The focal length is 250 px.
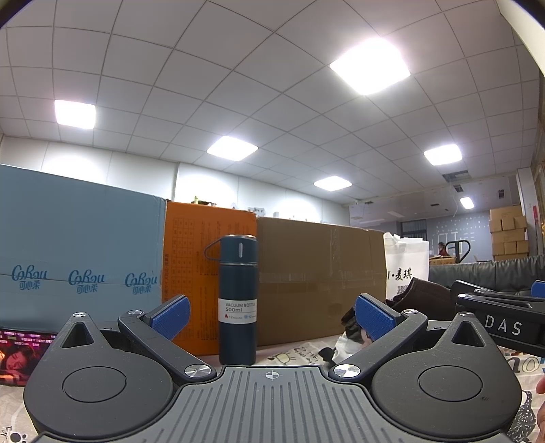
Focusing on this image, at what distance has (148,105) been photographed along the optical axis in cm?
234.5

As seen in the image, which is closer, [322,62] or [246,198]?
[322,62]

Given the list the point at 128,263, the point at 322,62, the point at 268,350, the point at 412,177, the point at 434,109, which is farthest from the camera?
the point at 412,177

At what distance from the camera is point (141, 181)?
3535 mm

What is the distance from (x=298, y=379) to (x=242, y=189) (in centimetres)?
468.4

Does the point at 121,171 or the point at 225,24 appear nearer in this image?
the point at 225,24

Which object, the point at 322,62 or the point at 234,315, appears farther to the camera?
the point at 322,62

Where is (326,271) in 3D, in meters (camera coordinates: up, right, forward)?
(-0.087, 0.125, 0.593)

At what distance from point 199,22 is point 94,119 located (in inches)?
79.14

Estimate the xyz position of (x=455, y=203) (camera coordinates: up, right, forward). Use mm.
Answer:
(735, 4288, 4851)

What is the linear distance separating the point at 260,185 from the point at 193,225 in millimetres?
4522

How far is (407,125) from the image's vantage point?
2624 mm

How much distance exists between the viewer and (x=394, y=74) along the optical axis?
1753mm

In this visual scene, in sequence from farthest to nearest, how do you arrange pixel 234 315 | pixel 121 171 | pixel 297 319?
pixel 121 171 → pixel 297 319 → pixel 234 315

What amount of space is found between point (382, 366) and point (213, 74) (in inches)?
100.18

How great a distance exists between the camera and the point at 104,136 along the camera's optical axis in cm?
282.5

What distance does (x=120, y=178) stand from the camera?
332.5cm

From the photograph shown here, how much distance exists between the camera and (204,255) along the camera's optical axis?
0.456 metres

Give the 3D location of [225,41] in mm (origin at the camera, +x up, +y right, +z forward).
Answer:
(1556, -390, 1591)

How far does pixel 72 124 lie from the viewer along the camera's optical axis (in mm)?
2341

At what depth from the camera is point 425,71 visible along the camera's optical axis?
5.456 ft

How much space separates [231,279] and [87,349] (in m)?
0.340

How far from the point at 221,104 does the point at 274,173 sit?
2.126 metres
